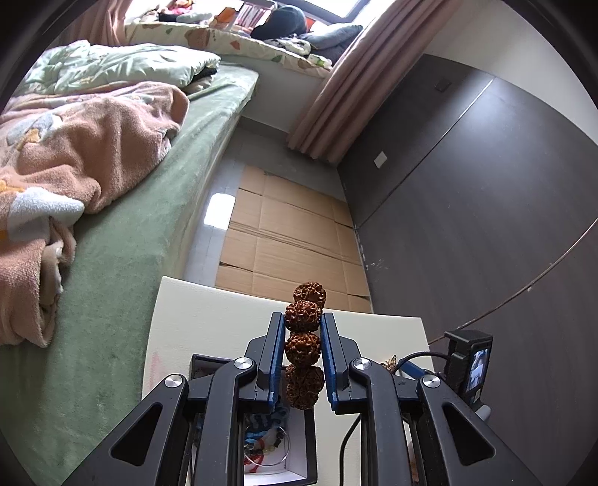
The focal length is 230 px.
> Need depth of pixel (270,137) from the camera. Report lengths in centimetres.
149 centimetres
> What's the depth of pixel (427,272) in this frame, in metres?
0.79 metres
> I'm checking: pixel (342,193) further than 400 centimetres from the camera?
no
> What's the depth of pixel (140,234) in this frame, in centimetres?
24 centimetres
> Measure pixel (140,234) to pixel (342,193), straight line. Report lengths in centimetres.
142 centimetres
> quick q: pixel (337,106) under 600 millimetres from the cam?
no
